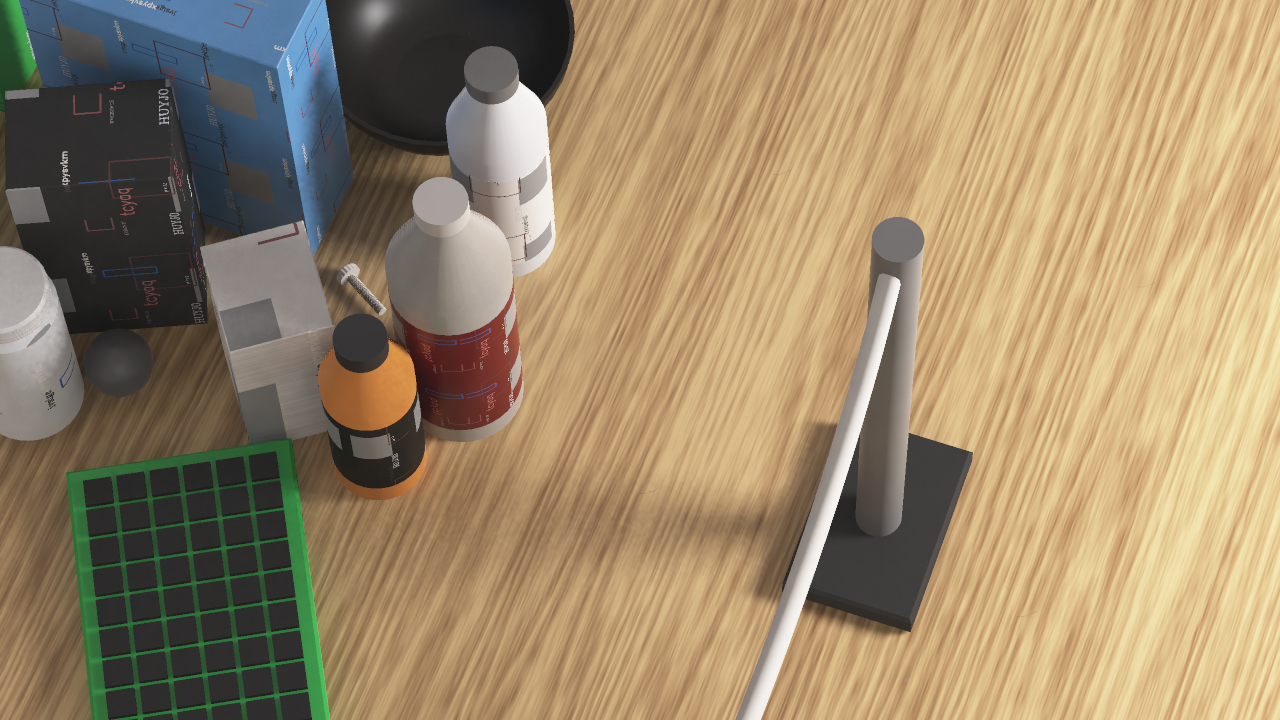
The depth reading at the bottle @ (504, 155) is 7.4 ft.
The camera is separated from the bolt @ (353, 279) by 7.8 ft.
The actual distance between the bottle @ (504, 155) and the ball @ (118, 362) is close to 0.8 ft.
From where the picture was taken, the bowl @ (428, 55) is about 8.0 ft away.
